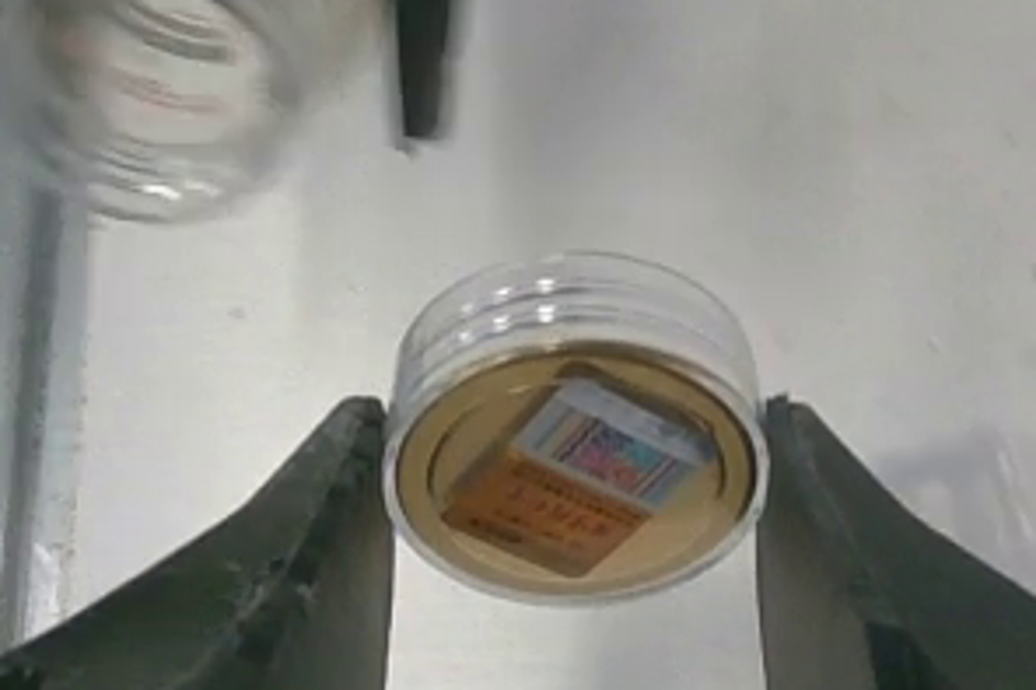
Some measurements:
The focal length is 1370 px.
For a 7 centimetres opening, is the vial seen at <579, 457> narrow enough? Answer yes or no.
yes
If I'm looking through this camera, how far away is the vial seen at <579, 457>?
13.7 centimetres
